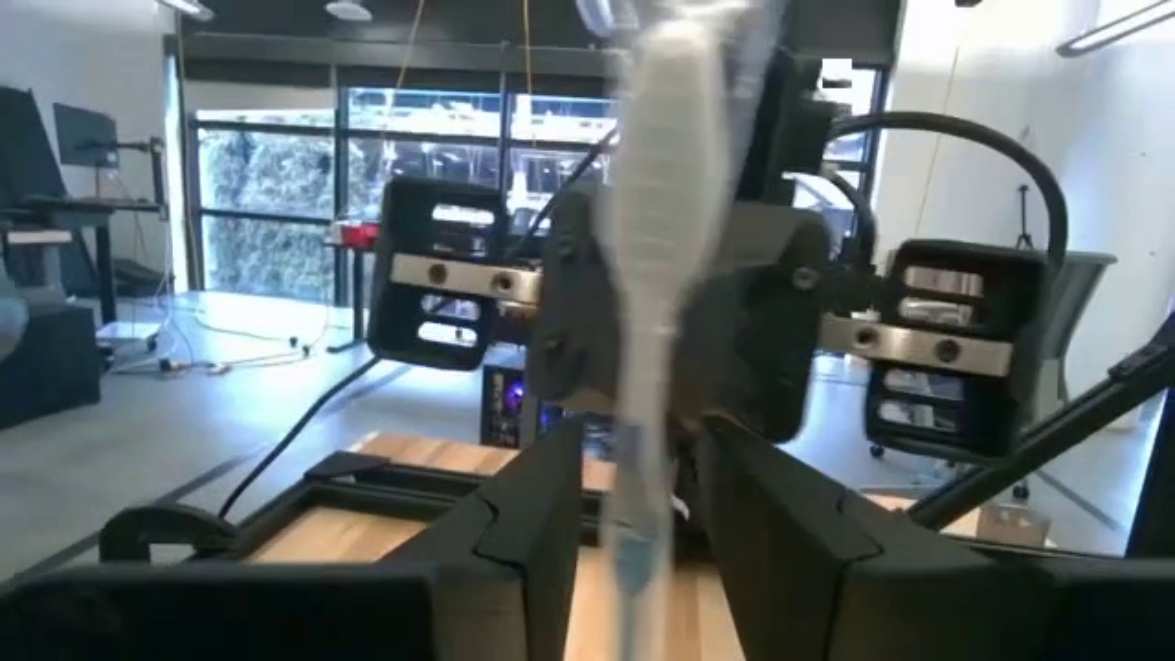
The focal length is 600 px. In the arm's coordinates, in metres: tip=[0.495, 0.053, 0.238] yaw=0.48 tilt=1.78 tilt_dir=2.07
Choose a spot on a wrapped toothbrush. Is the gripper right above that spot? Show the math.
Wrapped toothbrush: pixel (665, 219)
Where the gripper would land: (645, 448)
Offset right in the picture: about -0.002 m
Offset up in the picture: about -0.012 m (measured in the arm's xy plane; from this camera angle, the point appears above the landing spot)
Picture right, in the arm's axes = (cos(yaw), sin(yaw)) = (cos(0.48), sin(0.48)) = (0.887, 0.462)
Picture up, in the arm's axes = (-sin(yaw), cos(yaw)) = (-0.462, 0.887)
Move = offset right * picture right + offset up * picture up = -0.002 * (0.887, 0.462) + (-0.012) * (-0.462, 0.887) = (0.004, -0.012) m
Goal = tip + move = (0.495, 0.053) + (0.004, -0.012) = (0.499, 0.041) m
Length of the move = sqrt(0.004^2 + (-0.012)^2) = 0.013 m
Lined up (within 0.02 m)? 0.013 < 0.02, so yes
